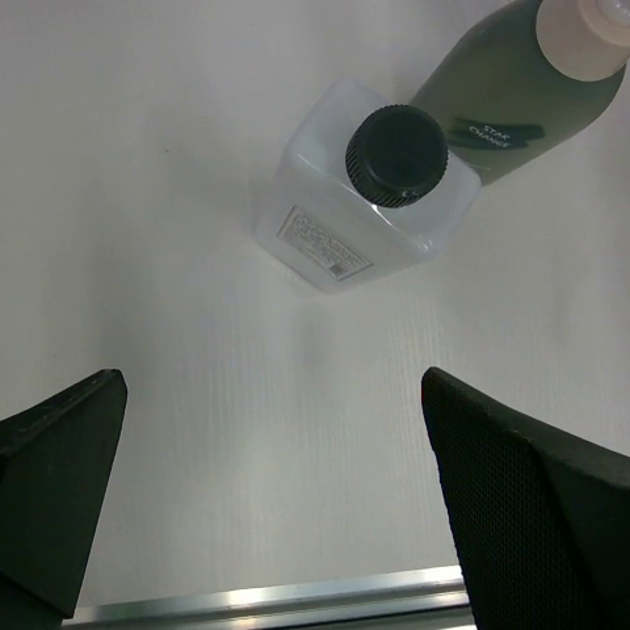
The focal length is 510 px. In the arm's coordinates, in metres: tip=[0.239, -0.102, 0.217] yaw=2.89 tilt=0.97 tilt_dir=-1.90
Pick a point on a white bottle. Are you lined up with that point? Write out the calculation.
White bottle: at (370, 196)
Going straight down, the gripper lands at: (238, 373)
Offset right in the picture: about 0.041 m
Offset up in the picture: about 0.067 m
Picture right, in the arm's axes = (cos(yaw), sin(yaw)) = (cos(2.89), sin(2.89)) = (-0.969, 0.249)
Picture up, in the arm's axes = (-sin(yaw), cos(yaw)) = (-0.249, -0.969)
Move = offset right * picture right + offset up * picture up = 0.041 * (-0.969, 0.249) + 0.067 * (-0.249, -0.969) = (-0.056, -0.055) m
New position = tip + move = (0.239, -0.102) + (-0.056, -0.055) = (0.183, -0.157) m
Distance to move = sqrt((-0.056)^2 + (-0.055)^2) = 0.078 m
Lined up (within 0.02 m)? 0.078 >= 0.02, so no
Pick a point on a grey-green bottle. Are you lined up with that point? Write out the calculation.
Grey-green bottle: at (537, 71)
Going straight down, the gripper lands at: (238, 373)
Offset right in the picture: about 0.132 m
Offset up in the picture: about 0.141 m
Picture right, in the arm's axes = (cos(yaw), sin(yaw)) = (cos(2.89), sin(2.89)) = (-0.969, 0.249)
Picture up, in the arm's axes = (-sin(yaw), cos(yaw)) = (-0.249, -0.969)
Move = offset right * picture right + offset up * picture up = 0.132 * (-0.969, 0.249) + 0.141 * (-0.249, -0.969) = (-0.163, -0.104) m
New position = tip + move = (0.239, -0.102) + (-0.163, -0.104) = (0.076, -0.206) m
Distance to move = sqrt((-0.163)^2 + (-0.104)^2) = 0.193 m
Lined up (within 0.02 m)? 0.193 >= 0.02, so no
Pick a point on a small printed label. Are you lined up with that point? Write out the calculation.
Small printed label: at (301, 230)
Going straight down, the gripper lands at: (238, 373)
Offset right in the picture: about 0.026 m
Offset up in the picture: about 0.074 m
Picture right, in the arm's axes = (cos(yaw), sin(yaw)) = (cos(2.89), sin(2.89)) = (-0.969, 0.249)
Picture up, in the arm's axes = (-sin(yaw), cos(yaw)) = (-0.249, -0.969)
Move = offset right * picture right + offset up * picture up = 0.026 * (-0.969, 0.249) + 0.074 * (-0.249, -0.969) = (-0.044, -0.065) m
New position = tip + move = (0.239, -0.102) + (-0.044, -0.065) = (0.195, -0.167) m
Distance to move = sqrt((-0.044)^2 + (-0.065)^2) = 0.078 m
Lined up (within 0.02 m)? 0.078 >= 0.02, so no
